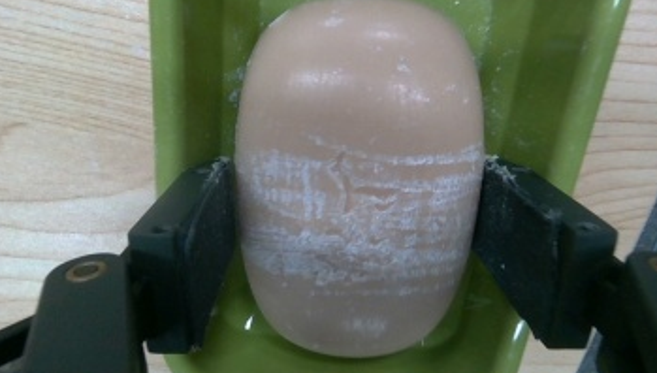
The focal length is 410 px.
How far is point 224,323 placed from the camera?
10.0cm

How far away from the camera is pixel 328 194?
0.076 m

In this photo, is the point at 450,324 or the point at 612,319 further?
the point at 450,324

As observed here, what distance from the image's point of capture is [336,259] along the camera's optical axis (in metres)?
0.079

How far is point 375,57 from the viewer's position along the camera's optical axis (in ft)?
0.227

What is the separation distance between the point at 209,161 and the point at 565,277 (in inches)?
2.91

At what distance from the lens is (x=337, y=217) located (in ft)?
0.254

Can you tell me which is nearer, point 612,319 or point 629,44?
point 612,319

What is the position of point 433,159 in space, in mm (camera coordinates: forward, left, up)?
(74, -19, 5)

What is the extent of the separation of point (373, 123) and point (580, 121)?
0.055 metres

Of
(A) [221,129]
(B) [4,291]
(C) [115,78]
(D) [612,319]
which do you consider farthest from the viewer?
(B) [4,291]

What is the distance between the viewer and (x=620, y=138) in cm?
12.2

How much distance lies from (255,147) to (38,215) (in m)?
0.100

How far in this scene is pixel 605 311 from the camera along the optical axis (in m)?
0.068

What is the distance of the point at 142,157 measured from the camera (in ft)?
0.413

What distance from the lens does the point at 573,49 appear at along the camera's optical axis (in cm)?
9.2

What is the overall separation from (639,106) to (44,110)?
17.7 cm

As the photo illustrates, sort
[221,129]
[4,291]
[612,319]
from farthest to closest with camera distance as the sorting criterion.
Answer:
[4,291]
[221,129]
[612,319]

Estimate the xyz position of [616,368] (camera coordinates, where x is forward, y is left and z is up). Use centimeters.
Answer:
(6.4, -4.5, -2.8)

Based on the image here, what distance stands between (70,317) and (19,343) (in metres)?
0.016

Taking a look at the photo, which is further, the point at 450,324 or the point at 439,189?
the point at 450,324

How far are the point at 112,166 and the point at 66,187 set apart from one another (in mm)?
17

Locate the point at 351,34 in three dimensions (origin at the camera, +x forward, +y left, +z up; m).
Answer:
(0.070, -0.004, 0.026)
